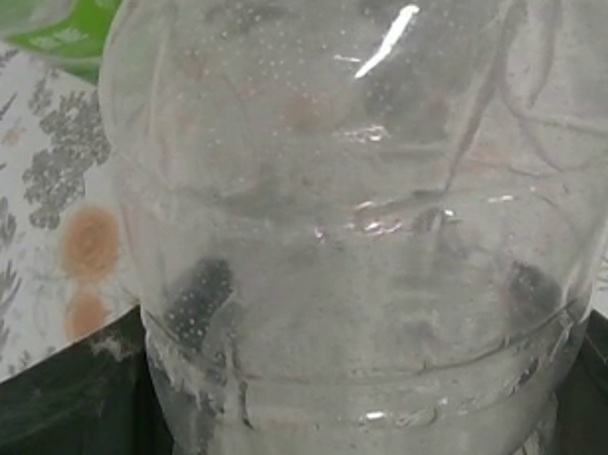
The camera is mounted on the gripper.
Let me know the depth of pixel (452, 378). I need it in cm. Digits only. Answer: 7.5
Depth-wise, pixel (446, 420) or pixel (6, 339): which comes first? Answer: pixel (446, 420)
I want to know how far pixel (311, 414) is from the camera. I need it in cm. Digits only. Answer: 7.5
